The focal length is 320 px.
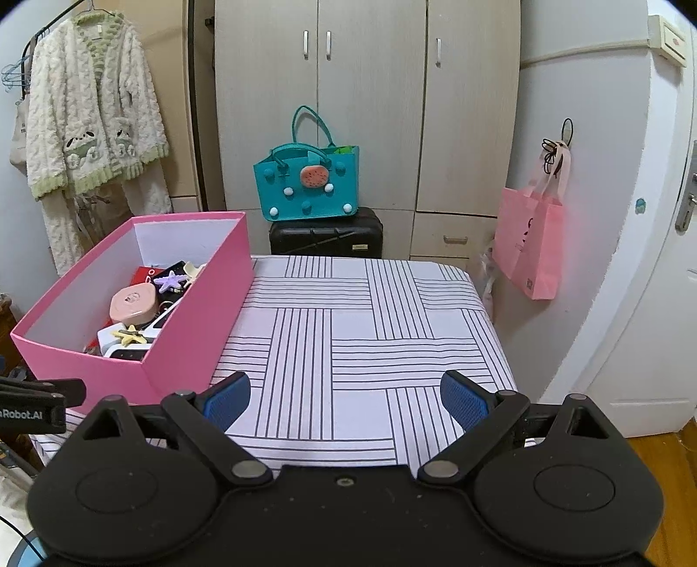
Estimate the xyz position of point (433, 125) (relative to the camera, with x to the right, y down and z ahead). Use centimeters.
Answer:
(30.7, -61.1, 96.5)

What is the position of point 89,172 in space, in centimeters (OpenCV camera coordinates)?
(-81.1, -41.6, 73.3)

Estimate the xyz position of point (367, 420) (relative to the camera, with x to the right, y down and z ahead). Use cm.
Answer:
(2.2, 11.2, 29.8)

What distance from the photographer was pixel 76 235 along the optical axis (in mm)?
812

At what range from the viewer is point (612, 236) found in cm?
50.9

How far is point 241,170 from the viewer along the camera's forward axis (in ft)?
3.473

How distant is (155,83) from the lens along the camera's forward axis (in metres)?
0.885

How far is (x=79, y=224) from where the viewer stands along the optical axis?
1133 mm

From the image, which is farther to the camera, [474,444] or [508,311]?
[508,311]

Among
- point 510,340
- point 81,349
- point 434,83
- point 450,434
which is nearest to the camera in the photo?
point 450,434

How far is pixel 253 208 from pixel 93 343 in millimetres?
901

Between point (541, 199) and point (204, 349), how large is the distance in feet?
2.902

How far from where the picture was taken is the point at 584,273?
0.619m

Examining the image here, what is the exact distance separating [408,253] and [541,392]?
0.731 meters

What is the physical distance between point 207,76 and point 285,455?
1.206 metres

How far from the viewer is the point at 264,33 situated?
2.516 feet

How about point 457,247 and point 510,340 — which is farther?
point 457,247

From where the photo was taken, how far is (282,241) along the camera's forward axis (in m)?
0.980

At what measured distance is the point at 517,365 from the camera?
0.981m

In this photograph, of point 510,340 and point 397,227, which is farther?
point 397,227

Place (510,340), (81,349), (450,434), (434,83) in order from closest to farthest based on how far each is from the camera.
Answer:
(450,434) < (81,349) < (434,83) < (510,340)

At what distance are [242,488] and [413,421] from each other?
0.272 m

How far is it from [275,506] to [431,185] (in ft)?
3.915
